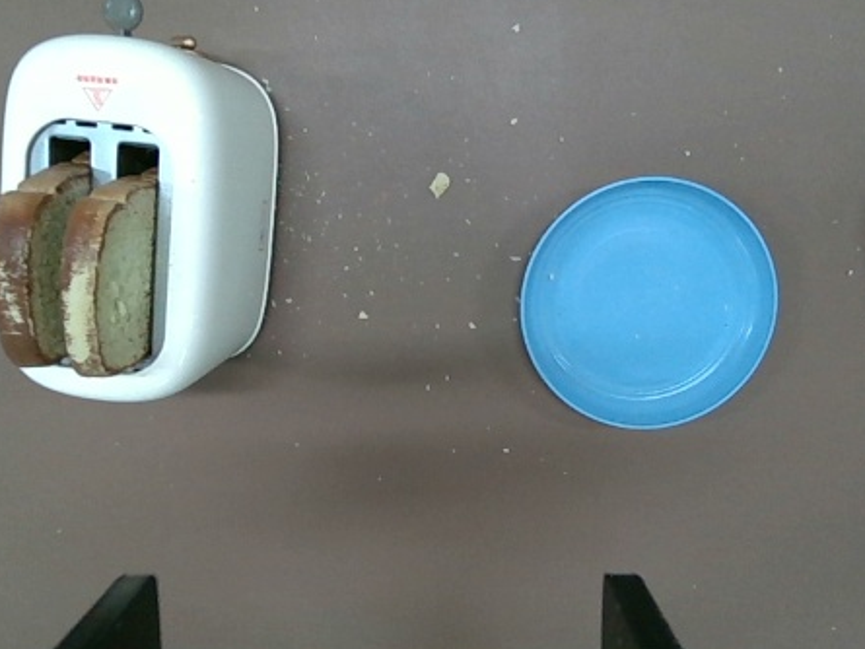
Relative to the slice at (109,234), is the camera's pointing error a rightward one?
yes
If I push the plate at (650,282) from its right side, will it move away from the centre or toward the centre of the photo?
toward the centre
